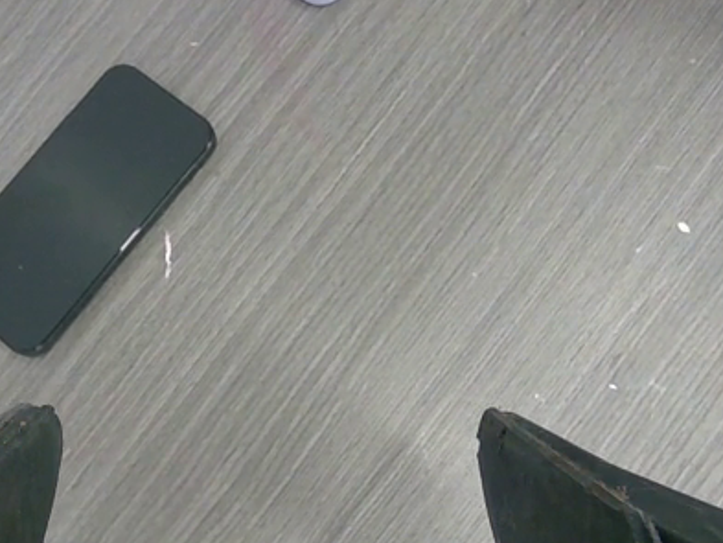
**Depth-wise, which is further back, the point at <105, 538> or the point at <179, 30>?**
The point at <179, 30>.

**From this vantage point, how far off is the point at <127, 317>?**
33.9 cm.

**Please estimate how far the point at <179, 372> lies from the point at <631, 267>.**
21.3 cm.

